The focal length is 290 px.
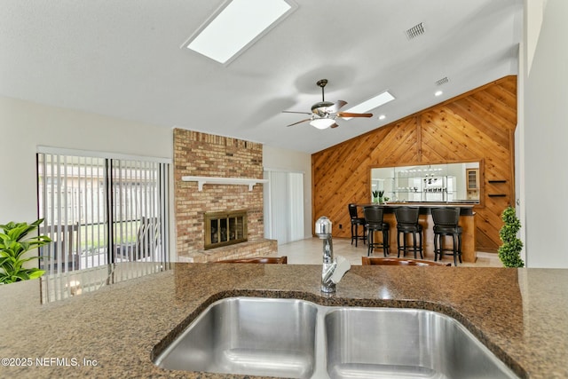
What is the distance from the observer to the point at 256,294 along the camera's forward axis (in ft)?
3.95

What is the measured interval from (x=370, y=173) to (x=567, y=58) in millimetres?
6372

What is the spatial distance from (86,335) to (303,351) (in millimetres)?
743

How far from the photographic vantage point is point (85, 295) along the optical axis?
1.16 m

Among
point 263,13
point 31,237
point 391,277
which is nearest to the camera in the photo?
point 391,277

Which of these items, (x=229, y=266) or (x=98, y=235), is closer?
(x=229, y=266)

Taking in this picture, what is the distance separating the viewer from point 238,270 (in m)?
1.51

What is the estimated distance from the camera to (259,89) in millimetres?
4328

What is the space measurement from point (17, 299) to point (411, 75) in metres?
5.55

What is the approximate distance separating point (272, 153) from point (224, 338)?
6.16 metres

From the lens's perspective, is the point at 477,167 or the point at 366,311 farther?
the point at 477,167

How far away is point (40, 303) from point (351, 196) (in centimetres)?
761

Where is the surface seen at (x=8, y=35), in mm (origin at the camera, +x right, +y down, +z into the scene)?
(-2408, -1350, 2525)

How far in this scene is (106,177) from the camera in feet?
13.4

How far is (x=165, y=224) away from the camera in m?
4.88

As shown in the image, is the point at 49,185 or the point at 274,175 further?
the point at 274,175

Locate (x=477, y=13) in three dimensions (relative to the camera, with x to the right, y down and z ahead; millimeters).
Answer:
(2461, -2240, 3684)

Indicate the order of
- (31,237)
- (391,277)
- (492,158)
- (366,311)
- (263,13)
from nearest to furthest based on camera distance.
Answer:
(366,311) < (391,277) < (263,13) < (31,237) < (492,158)

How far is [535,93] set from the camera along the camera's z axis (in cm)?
255

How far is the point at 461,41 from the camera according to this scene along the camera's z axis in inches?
167

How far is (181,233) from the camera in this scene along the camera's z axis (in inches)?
199

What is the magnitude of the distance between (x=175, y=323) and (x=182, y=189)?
4.44 meters

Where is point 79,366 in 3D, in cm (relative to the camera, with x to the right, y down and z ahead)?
(-48, 41, 68)
